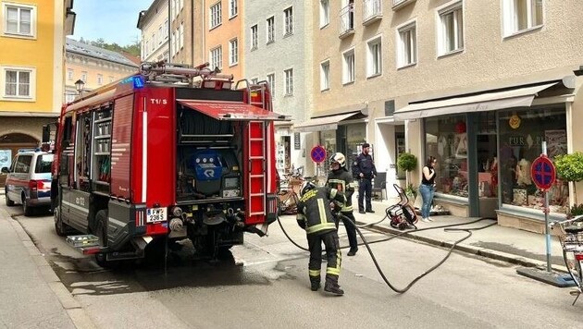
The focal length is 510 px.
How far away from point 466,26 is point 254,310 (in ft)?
33.8

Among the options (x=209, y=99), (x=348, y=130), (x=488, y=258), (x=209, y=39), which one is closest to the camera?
(x=209, y=99)

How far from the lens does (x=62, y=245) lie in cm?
992

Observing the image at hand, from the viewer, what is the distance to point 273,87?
25297mm

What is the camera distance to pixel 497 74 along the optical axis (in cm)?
1194

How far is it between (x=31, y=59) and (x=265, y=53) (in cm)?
1198

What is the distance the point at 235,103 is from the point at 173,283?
8.70 ft

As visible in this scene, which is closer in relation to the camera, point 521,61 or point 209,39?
point 521,61

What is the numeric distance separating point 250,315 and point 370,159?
28.3 ft

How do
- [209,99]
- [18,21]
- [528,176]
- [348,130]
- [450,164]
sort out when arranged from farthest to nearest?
[18,21] → [348,130] → [450,164] → [528,176] → [209,99]

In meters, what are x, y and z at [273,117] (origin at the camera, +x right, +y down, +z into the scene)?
(-0.23, -0.61, 6.58)

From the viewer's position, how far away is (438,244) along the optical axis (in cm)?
960

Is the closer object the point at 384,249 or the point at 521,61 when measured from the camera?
the point at 384,249

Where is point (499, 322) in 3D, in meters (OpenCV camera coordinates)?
(2.12, 1.62, 5.16)

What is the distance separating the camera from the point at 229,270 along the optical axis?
7551mm

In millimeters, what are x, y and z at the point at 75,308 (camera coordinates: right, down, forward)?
(-2346, 1562, 5496)

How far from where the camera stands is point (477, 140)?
12781mm

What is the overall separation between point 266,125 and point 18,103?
22537mm

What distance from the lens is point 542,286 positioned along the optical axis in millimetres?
6625

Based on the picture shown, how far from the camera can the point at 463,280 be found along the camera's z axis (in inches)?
275

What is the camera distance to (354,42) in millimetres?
18750

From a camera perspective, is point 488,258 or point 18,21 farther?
point 18,21

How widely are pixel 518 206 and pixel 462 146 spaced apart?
2.60 m
